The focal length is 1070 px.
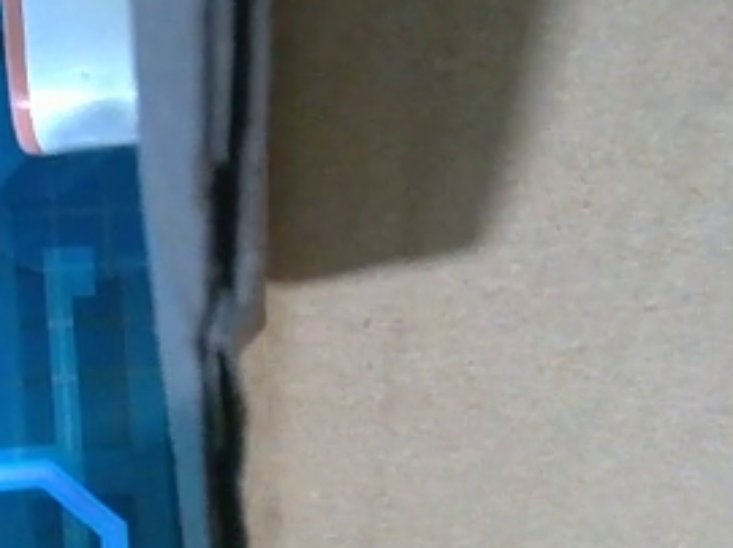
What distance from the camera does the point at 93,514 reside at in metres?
0.714

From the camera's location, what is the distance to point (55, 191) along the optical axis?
2.281 feet

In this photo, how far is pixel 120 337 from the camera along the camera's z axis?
2.330 ft

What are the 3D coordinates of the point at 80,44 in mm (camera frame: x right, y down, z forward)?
(-73, -59, 264)

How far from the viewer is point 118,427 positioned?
28.09 inches

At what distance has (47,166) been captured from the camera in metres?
0.693

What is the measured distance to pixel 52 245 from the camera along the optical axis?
0.697 m

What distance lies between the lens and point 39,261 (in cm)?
69.6

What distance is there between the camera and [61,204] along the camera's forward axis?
69.6 centimetres

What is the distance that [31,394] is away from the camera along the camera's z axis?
700 millimetres
